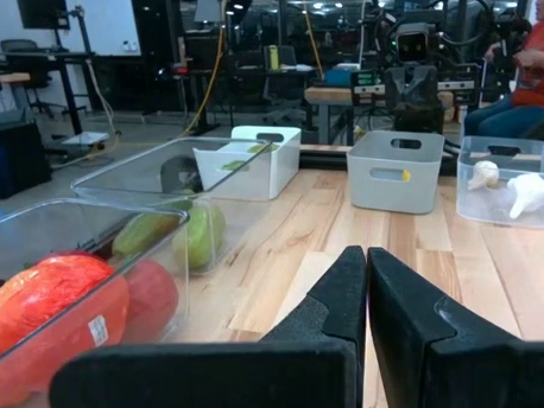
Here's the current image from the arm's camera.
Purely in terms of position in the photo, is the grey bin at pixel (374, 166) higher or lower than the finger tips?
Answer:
higher
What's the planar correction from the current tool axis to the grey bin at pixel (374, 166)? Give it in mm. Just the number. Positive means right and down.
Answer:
52, 86
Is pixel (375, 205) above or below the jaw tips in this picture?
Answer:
above
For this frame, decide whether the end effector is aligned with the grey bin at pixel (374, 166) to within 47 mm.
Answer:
no
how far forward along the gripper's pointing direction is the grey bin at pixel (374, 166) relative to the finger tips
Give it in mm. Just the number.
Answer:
430
